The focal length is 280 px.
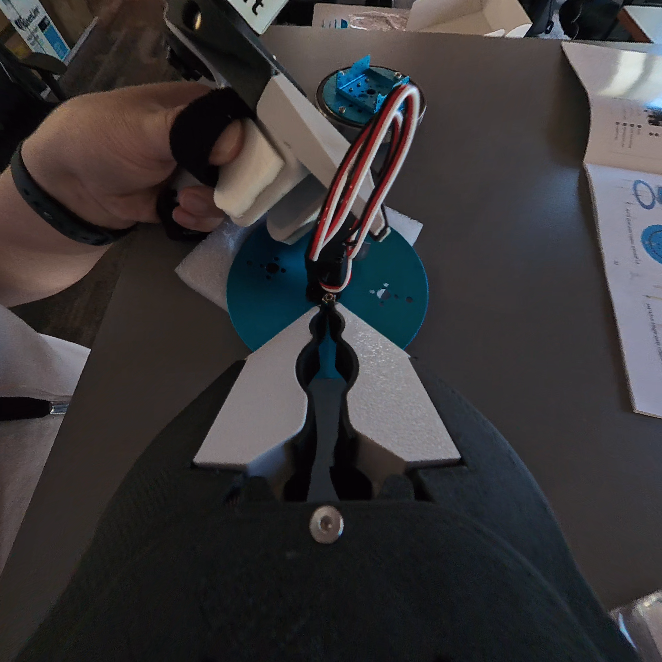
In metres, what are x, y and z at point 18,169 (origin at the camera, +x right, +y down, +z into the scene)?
(-0.175, -0.091, 0.156)

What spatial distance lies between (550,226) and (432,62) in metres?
0.227

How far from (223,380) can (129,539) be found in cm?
4.3

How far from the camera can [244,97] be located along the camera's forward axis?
102 millimetres

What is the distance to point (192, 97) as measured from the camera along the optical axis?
134 mm

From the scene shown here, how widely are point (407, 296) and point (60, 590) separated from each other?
0.214 meters

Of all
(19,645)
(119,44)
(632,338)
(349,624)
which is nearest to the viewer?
(349,624)

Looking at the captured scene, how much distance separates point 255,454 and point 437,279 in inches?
6.46

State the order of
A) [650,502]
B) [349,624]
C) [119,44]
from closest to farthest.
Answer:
[349,624]
[650,502]
[119,44]

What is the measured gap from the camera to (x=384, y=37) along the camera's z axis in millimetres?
308

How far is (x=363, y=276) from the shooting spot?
17.0 cm

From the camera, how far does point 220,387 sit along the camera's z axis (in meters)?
0.085

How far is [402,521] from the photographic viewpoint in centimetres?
5.1

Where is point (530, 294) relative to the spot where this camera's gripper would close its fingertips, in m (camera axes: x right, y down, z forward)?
(0.134, -0.011, 0.031)

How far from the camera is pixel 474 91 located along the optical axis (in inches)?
10.70

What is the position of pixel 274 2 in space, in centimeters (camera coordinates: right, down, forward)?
(-3.1, -18.2, 15.4)

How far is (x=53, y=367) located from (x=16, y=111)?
1.978 m

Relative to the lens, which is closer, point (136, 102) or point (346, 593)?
point (346, 593)

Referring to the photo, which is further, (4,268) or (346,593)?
(4,268)

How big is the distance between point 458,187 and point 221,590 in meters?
0.264

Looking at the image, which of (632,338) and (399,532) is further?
(632,338)

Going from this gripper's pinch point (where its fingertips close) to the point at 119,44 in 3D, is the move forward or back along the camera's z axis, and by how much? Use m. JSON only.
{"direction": "forward", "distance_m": 2.280}

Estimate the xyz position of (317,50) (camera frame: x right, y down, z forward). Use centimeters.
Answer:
(-1.4, -29.7, 29.4)

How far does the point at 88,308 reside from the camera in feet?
4.715

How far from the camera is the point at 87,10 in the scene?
2.478 m

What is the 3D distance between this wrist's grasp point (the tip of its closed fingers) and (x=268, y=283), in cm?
4.2

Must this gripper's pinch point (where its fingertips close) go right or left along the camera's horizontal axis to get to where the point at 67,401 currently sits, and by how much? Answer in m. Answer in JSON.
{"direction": "left", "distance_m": 0.188}
